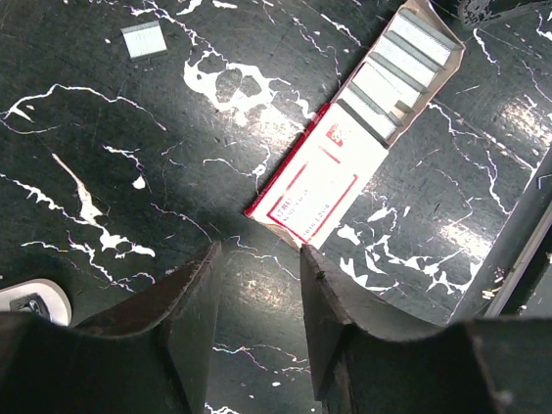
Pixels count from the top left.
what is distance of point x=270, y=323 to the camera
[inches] It's about 8.1 in away.
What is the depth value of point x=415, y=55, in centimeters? Estimated at 19.2 cm.
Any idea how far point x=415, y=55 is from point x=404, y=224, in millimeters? Just about 89 mm.
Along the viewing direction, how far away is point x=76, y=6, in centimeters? Close to 15.8 cm.
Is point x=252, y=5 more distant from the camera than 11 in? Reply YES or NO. NO
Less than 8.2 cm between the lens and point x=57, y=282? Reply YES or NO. NO
